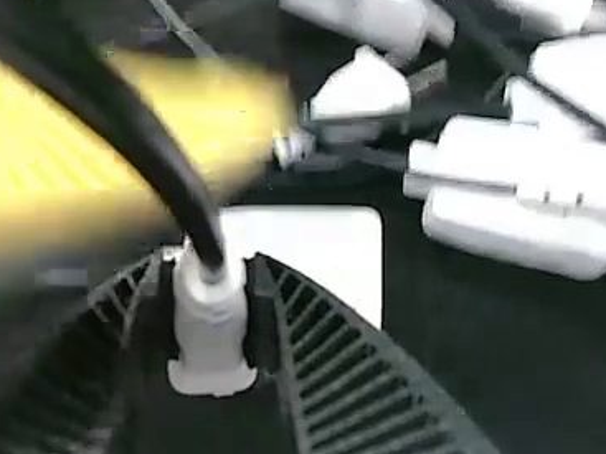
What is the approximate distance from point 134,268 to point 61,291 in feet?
0.267

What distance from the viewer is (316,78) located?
0.729ft

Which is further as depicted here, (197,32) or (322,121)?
(197,32)

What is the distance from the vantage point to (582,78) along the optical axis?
205mm

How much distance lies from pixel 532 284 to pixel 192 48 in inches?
4.67

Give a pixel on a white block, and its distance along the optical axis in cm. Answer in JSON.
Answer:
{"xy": [314, 248], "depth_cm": 19.4}

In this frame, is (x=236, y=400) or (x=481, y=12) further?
(x=481, y=12)

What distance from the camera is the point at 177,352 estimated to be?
5.00 inches

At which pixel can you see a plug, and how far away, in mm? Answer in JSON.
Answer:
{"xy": [207, 322], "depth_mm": 120}

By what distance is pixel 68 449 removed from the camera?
88 millimetres

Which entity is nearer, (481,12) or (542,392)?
(542,392)

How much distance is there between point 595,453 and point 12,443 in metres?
0.148

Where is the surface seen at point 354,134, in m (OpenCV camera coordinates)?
(0.014, -0.026, 0.208)

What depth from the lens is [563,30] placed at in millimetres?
216

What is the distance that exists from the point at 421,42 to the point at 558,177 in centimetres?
6.0

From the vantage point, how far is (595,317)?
200 millimetres

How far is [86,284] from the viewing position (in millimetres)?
198

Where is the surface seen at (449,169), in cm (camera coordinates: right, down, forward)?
(3.8, -1.5, 19.5)

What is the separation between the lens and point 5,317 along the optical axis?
195 millimetres
